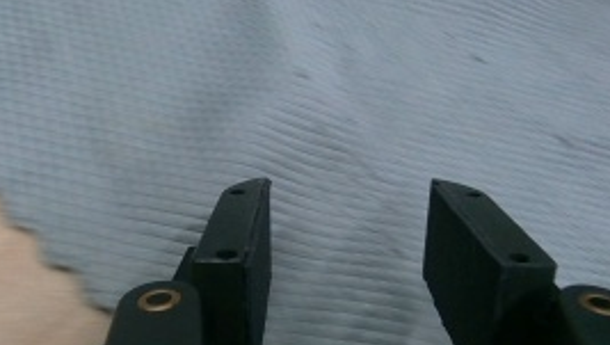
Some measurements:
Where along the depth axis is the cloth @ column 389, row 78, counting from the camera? Approximately 15.0cm.
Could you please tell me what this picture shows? The picture shows two black gripper fingers above a pale blue-grey textured cloth, with a bit of a tan surface visible at the lower left.
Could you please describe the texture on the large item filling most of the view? It has a ridged texture of fine, repeating lines.
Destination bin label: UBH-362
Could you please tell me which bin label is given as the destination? The destination bin label is UBH-362.
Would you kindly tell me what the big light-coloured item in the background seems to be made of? Woven or knitted fabric.
